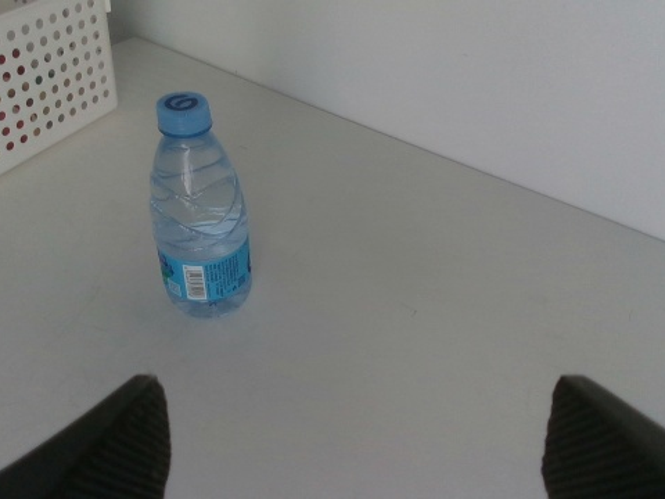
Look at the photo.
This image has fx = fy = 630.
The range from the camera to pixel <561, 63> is 53 centimeters.
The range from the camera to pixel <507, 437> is 40 centimeters.
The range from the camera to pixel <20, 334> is 46 centimeters.
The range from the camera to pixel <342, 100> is 69 centimeters.
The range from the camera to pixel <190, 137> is 39 centimeters.
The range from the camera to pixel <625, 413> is 10 centimeters.
